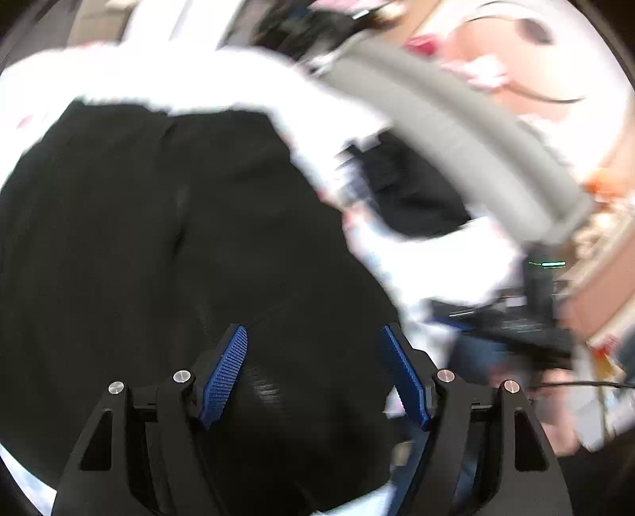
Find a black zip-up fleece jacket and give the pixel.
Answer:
[159,238]

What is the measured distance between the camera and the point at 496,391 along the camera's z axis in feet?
0.20

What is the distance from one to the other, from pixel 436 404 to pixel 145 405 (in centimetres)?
9.6

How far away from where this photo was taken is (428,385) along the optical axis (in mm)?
70

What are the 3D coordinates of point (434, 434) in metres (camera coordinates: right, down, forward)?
(0.033, 0.046, 0.050)

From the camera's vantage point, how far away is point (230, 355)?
0.09m

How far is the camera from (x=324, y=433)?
163 millimetres

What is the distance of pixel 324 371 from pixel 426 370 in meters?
0.13

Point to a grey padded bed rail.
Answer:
[476, 131]

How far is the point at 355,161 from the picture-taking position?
46.5 centimetres

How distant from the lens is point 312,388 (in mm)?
185

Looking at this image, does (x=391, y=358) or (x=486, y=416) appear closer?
(x=486, y=416)

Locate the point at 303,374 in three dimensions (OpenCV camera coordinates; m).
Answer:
(-0.009, 0.090, 0.190)

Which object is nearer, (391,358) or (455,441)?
(455,441)

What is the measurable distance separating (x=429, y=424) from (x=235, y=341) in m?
0.08

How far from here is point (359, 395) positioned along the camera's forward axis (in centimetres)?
19.3

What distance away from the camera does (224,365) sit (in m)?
0.09
